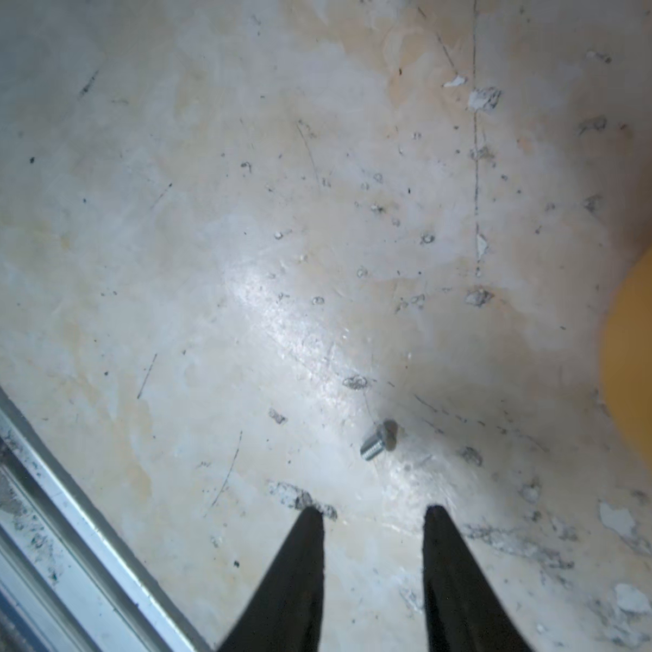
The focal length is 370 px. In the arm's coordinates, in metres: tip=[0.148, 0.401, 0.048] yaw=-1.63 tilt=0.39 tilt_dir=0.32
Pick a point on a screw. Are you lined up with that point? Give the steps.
Screw: pixel (381, 442)
Going straight down, the gripper lands at: (370, 460)
Gap right in the picture ≈ 0.004 m
Gap up in the picture ≈ 0.008 m
Picture right, in the arm's axes = (cos(yaw), sin(yaw)) = (cos(-1.63), sin(-1.63)) = (-0.059, -0.998)
Picture up, in the arm's axes = (-sin(yaw), cos(yaw)) = (0.998, -0.059)
Move = gap right * picture right + gap up * picture up = 0.004 * (-0.059, -0.998) + 0.008 * (0.998, -0.059) = (0.008, -0.004) m
Target = tip + move = (0.148, 0.401) + (0.008, -0.004) = (0.156, 0.397) m
Length of the move = sqrt(0.008^2 + (-0.004)^2) = 0.009 m
Lined up (within 0.02 m)? 0.009 < 0.02, so yes
